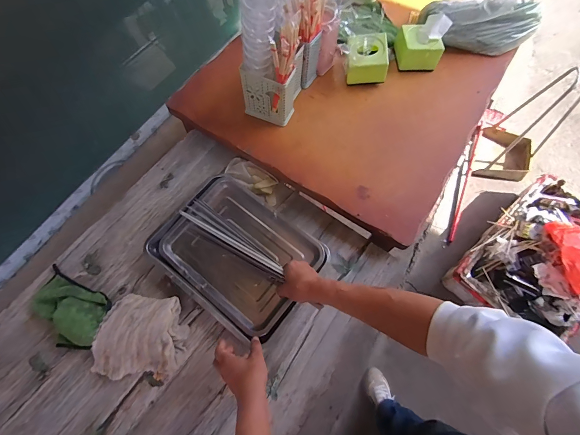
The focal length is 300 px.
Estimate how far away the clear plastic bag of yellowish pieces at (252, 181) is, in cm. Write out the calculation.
Edge pixels: (226, 166), (276, 202)
Real size ≈ 16.5 cm
Size in pixels = √((276 − 226)² + (202 − 166)²) = 62 px
Distance = focal length × real size ÷ size in pixels = 300 × 16.5 ÷ 62 = 79.8 cm
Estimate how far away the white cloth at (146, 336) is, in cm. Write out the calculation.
Edge pixels: (95, 336), (188, 336)
Real size ≈ 19.6 cm
Size in pixels = 188 − 95 = 93 px
Distance = focal length × real size ÷ size in pixels = 300 × 19.6 ÷ 93 = 63.2 cm
